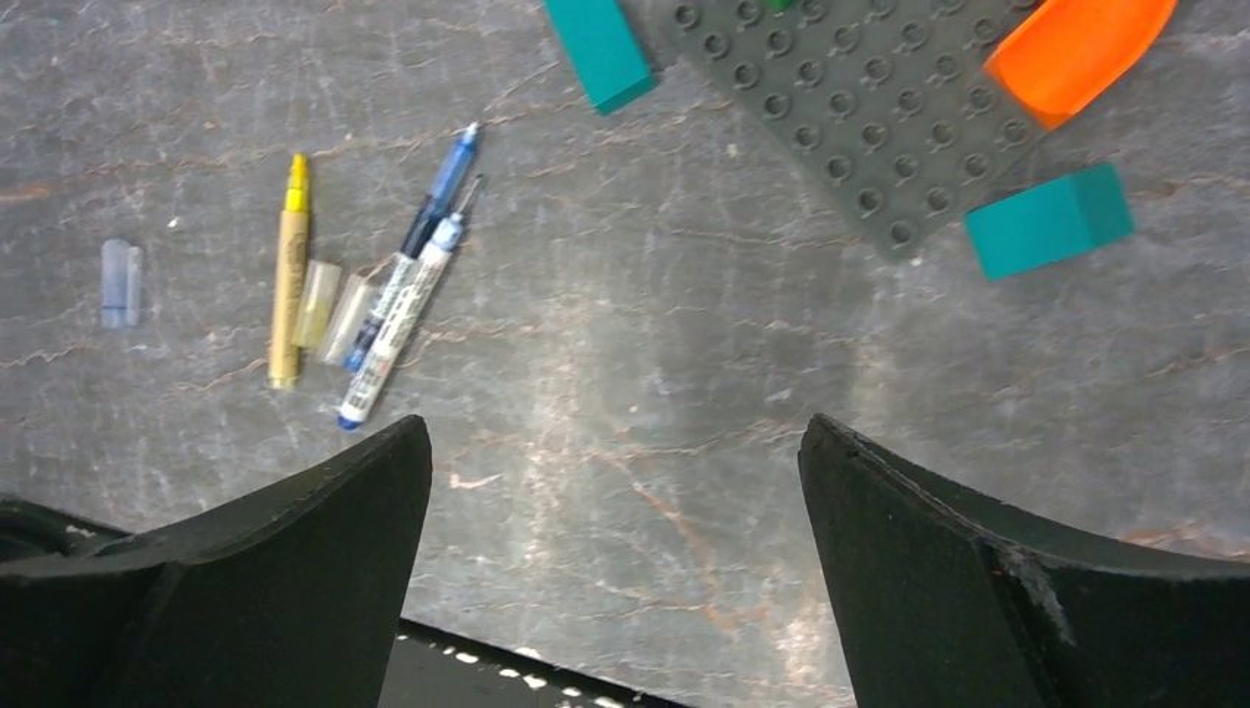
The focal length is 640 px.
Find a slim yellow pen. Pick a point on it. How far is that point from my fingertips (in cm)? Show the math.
Where the fingertips would meet: at (615, 428), depth ≈ 15.0 cm
Slim yellow pen: at (292, 229), depth ≈ 28.1 cm
Ahead = object depth - fingertip depth = 28.1 - 15.0 = 13.1 cm
Right of the fingertips ≈ -14.4 cm
Down from the fingertips ≈ -7.3 cm
Straight-line distance = √(ahead² + right² + down²) = √(13.1² + (-14.4)² + (-7.3)²) = 20.8 cm
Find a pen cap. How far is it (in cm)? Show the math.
Pixel: (323, 273)
Edge pixels: (306, 346), (325, 263)
Size in pixels = √((325 - 306)² + (346 - 263)²) = 85 px
Physical size ≈ 3.8 cm
Depth = focal length · physical size / size in pixels = 640 · 3.8 / 85 = 28.6 cm
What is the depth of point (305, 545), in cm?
9.0
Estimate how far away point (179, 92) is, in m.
0.30
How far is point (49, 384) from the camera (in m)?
0.33
